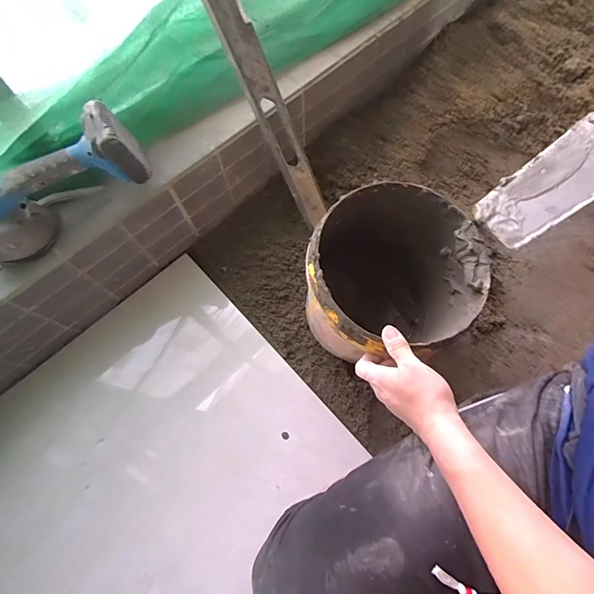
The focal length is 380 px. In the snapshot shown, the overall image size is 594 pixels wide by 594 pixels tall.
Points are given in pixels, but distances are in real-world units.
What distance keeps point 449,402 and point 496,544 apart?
0.127m

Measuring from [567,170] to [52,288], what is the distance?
75.3 cm

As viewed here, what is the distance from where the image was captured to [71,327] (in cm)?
71.3

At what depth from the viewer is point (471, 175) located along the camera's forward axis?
0.814 metres

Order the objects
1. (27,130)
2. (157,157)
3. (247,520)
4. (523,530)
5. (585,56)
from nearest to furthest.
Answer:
(523,530) → (27,130) → (247,520) → (157,157) → (585,56)

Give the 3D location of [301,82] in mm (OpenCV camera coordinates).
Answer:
(8, -393, 690)

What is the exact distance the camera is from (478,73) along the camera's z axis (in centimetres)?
83.6

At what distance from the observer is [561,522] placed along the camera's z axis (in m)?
0.344

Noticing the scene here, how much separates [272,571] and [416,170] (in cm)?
73.4

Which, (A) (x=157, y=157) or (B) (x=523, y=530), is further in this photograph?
(A) (x=157, y=157)

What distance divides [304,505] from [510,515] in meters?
0.234

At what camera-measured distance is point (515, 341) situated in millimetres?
734

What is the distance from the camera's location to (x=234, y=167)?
2.323 feet

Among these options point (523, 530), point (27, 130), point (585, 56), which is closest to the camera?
point (523, 530)

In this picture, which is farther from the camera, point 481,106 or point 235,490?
point 481,106

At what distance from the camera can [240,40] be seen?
553 millimetres

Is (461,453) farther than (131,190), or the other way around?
(131,190)

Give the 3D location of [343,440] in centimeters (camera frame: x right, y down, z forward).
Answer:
(7.6, 23.9, 62.5)

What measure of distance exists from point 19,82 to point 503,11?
3.723 feet

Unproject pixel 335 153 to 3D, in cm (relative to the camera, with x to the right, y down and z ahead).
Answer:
(8.1, -30.6, 80.2)

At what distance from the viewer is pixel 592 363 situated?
40.7 cm

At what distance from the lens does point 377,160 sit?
2.693 feet

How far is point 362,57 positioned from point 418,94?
0.158 m
